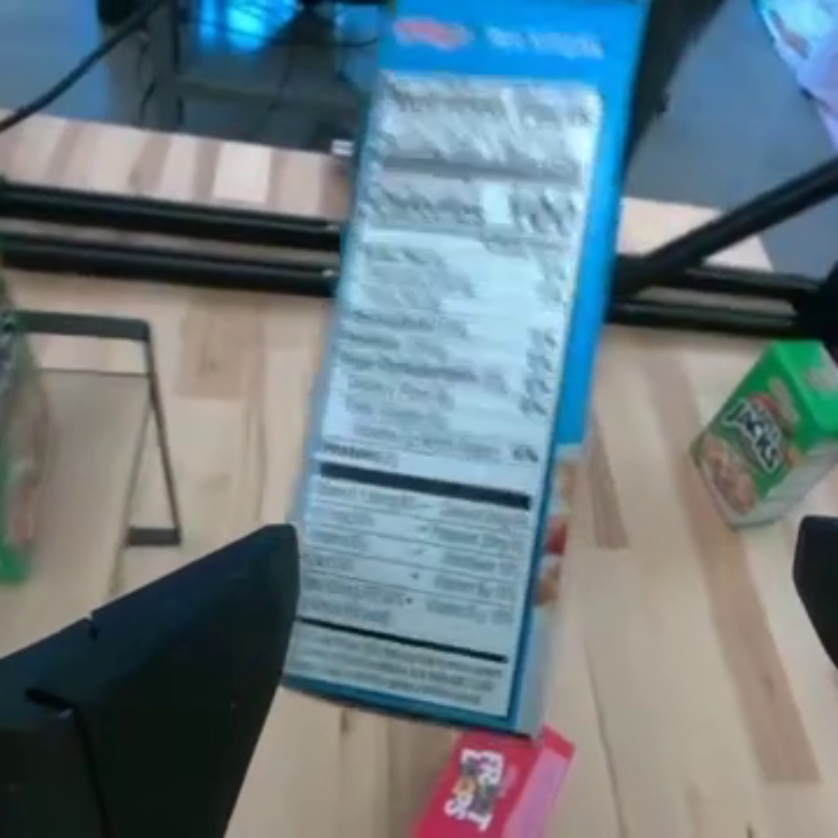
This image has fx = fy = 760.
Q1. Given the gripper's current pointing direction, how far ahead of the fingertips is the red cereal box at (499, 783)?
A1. About 127 mm, forward only.

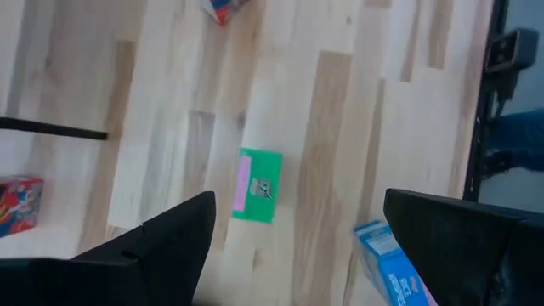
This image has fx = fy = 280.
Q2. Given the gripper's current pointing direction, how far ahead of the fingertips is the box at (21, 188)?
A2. About 229 mm, forward only.

